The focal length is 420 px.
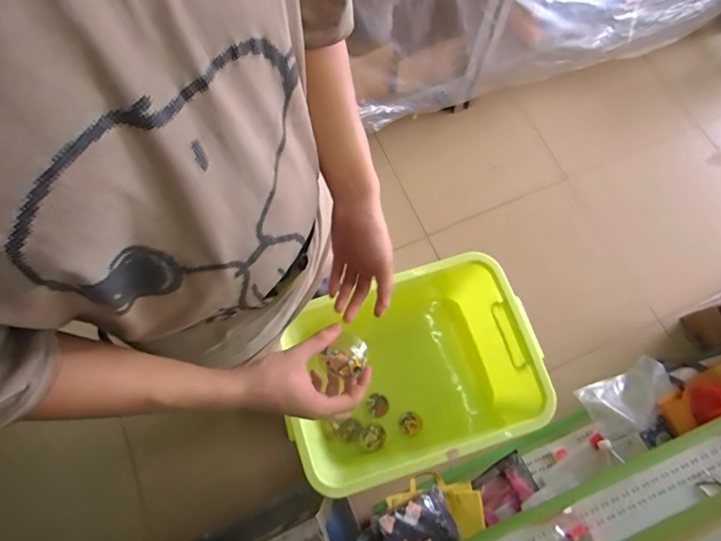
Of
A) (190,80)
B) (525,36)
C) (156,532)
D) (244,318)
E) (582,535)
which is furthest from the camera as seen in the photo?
(525,36)

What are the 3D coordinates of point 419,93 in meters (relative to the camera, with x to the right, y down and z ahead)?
(0.215, -0.641, 1.534)

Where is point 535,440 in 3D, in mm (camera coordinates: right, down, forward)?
(526, 511, 1276)

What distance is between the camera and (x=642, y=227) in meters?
1.774

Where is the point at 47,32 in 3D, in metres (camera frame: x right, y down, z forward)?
(-0.131, -0.100, 0.177)

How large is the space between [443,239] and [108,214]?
1445 mm

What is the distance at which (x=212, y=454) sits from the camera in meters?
1.377

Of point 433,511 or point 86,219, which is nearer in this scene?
point 86,219

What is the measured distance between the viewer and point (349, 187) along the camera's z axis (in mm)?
486

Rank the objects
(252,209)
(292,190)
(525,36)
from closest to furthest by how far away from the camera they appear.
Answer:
(252,209) < (292,190) < (525,36)

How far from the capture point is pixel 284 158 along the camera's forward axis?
36.8 cm

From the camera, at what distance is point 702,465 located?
942 millimetres

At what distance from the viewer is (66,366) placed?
15.26 inches

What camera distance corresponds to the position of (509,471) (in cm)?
120.6

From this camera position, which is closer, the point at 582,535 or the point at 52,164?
the point at 52,164

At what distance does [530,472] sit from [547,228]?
920 millimetres

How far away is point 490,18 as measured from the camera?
52.08 inches

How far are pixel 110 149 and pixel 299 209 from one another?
0.689 ft

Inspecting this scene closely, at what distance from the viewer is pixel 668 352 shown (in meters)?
1.426

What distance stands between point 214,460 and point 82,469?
489 millimetres

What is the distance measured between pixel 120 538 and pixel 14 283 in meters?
1.388

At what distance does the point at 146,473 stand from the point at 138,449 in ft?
0.298

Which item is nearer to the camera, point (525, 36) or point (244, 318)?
point (244, 318)
